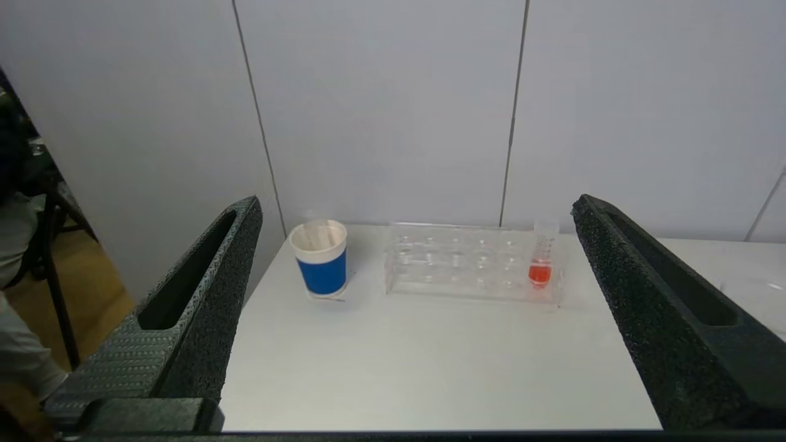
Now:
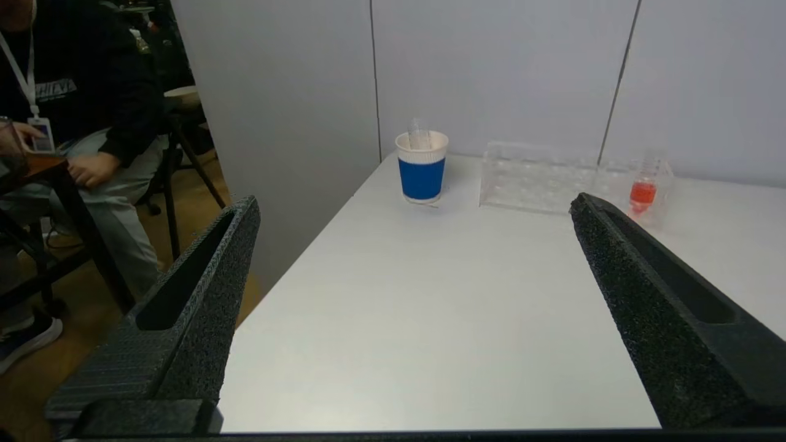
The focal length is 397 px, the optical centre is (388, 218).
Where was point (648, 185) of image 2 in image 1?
[543, 266]
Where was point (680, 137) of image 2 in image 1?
[568, 201]
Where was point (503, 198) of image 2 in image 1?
[410, 282]
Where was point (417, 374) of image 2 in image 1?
out of view
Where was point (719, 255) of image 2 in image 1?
[610, 330]
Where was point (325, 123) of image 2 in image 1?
[220, 198]
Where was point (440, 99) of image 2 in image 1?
[340, 173]
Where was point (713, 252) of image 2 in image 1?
[604, 327]
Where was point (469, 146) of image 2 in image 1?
[375, 216]
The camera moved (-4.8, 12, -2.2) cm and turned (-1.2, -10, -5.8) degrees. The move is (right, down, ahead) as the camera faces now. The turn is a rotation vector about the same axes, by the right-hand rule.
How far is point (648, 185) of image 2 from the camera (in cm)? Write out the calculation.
Match in image 1: (543, 266)
Lens distortion: small
Corrected for the turn = (543, 266) rotated by (1.2, 10, 5.8) degrees = (623, 282)
Parallax in y = 282 − 185 = 97 px
Pixels from centre = 282 − 218 = 64 px
Depth = (focal length × move down − pixels from centre × move ahead) ÷ parallax = (397 × 12 − 64 × (-2.2)) ÷ 97 = (4764 − (-140.8)) ÷ 97 = 4904.8 ÷ 97 = 50.6 cm
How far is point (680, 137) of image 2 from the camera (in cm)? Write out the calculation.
Match in image 1: (568, 201)
Lens distortion: small
Corrected for the turn = (568, 201) rotated by (1.2, 10, 5.8) degrees = (661, 214)
Parallax in y = 214 − 137 = 77 px
Pixels from centre = 214 − 218 = -4 px
Depth = (focal length × move down − pixels from centre × move ahead) ÷ parallax = (397 × 12 − (-4) × (-2.2)) ÷ 77 = (4764 − 8.8) ÷ 77 = 4755.2 ÷ 77 = 61.8 cm
